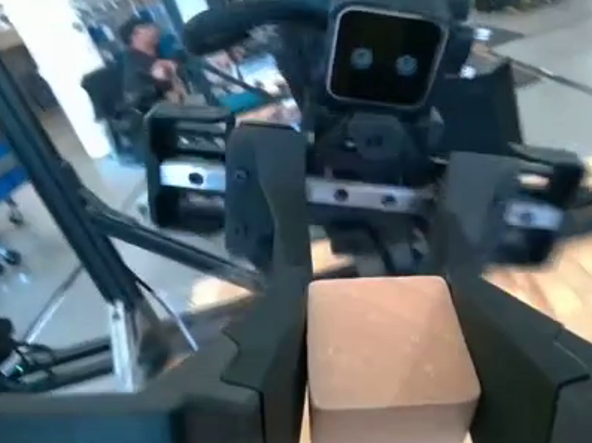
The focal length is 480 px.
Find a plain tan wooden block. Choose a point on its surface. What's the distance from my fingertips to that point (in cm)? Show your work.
Where the fingertips would meet: at (383, 284), depth ≈ 10.9 cm
Plain tan wooden block: at (392, 379), depth ≈ 8.2 cm
Ahead = object depth - fingertip depth = 8.2 - 10.9 = -2.7 cm
Right of the fingertips ≈ -0.1 cm
Down from the fingertips ≈ 1.2 cm
Total distance = √(ahead² + right² + down²) = √((-2.7)² + (-0.1)² + 1.2²) = 3.0 cm
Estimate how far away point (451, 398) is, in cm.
8.0
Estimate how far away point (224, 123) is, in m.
0.202
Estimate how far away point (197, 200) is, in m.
0.205
